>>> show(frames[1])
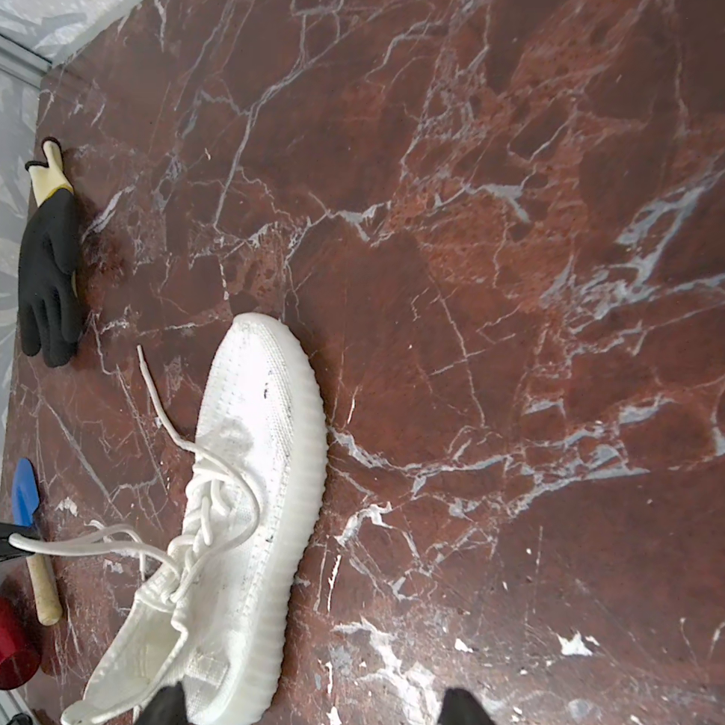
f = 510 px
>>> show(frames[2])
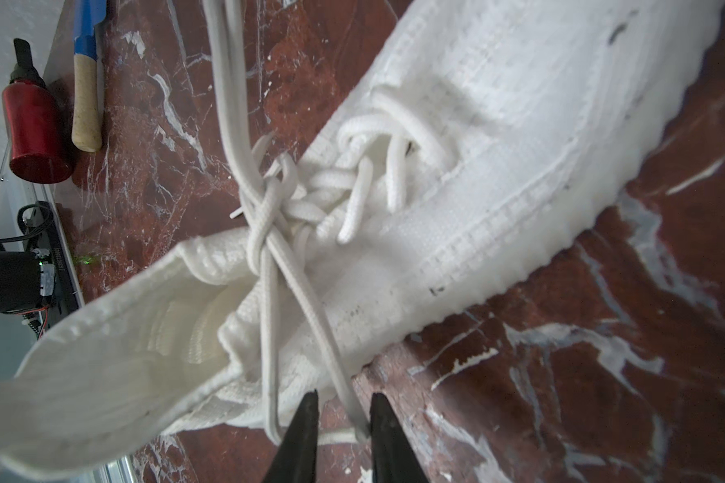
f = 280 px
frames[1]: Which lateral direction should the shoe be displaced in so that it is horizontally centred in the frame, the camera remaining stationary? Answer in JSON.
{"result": "right"}
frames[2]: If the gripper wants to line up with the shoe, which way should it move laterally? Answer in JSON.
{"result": "right"}
